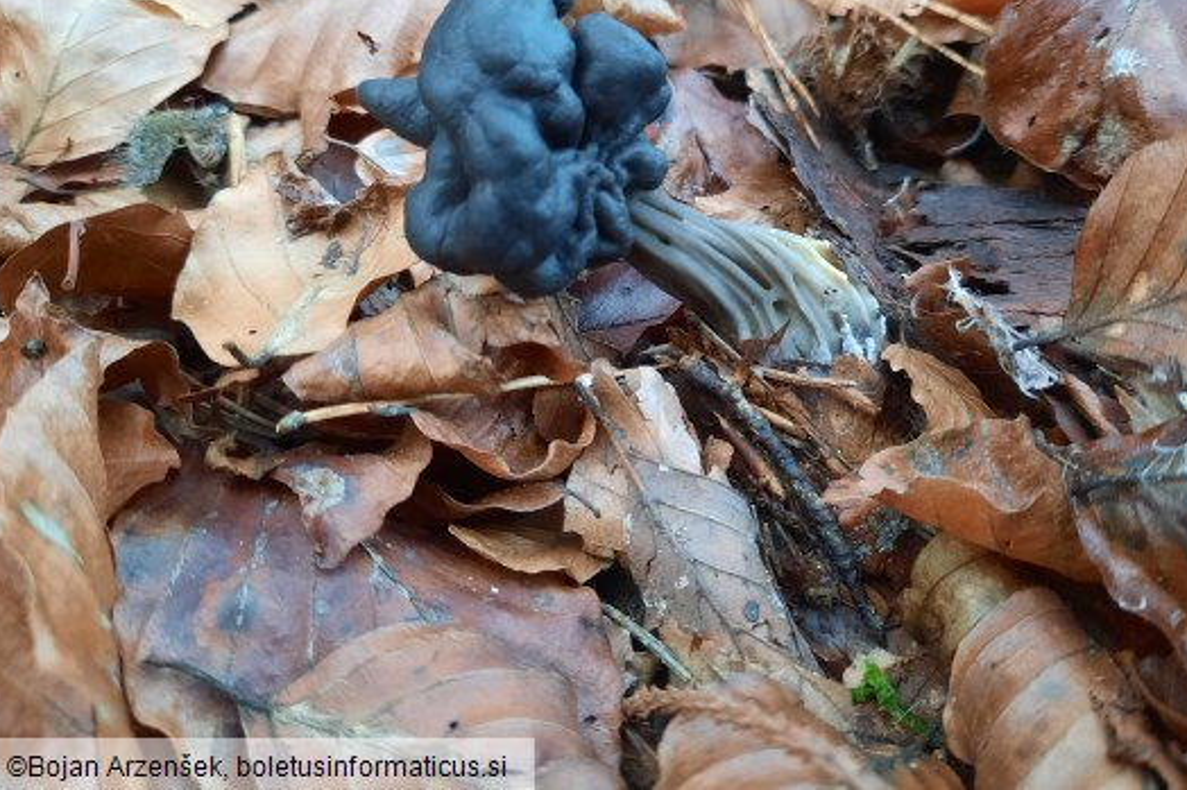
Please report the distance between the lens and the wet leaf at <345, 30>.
32.1 cm from the camera.
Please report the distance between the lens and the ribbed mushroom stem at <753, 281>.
28.1 cm from the camera.
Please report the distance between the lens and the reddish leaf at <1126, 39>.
29.0 cm from the camera.
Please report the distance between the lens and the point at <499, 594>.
23.8 cm from the camera.
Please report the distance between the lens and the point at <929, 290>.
27.6 cm from the camera.
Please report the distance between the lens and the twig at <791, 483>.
25.6 cm from the camera.
